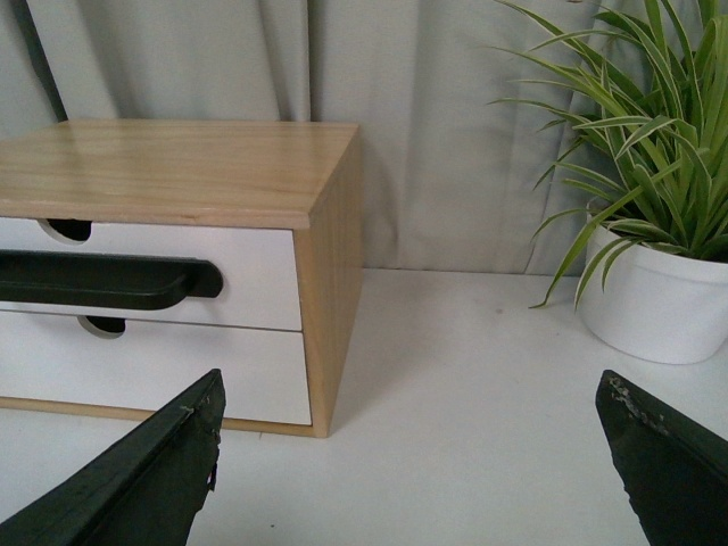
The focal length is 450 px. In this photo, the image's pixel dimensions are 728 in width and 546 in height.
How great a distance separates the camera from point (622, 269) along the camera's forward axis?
17.64 inches

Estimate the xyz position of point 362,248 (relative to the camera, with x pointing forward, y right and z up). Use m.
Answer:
(0.615, -0.003, 0.040)

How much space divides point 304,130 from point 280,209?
232 millimetres

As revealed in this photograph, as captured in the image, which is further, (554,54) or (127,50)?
(127,50)

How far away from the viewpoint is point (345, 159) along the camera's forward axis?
415 mm

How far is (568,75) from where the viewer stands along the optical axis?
0.423 meters

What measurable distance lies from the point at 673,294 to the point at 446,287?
0.829 ft

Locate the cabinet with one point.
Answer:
[330,261]

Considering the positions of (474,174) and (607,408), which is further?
(474,174)

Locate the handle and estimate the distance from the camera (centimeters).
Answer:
(102, 281), 29.5 centimeters

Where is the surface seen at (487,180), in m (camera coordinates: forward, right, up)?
(0.557, 0.151, 0.121)

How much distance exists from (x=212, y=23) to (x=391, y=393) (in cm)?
43.2

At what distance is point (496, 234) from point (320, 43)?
1.034ft

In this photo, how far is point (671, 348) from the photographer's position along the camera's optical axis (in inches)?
18.07

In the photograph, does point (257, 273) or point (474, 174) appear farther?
point (474, 174)

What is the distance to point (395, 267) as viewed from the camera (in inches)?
25.11

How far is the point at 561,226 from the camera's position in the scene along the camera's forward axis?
57.5 centimetres

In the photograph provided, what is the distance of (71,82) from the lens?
530 mm

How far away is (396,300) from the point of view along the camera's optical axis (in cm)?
57.1
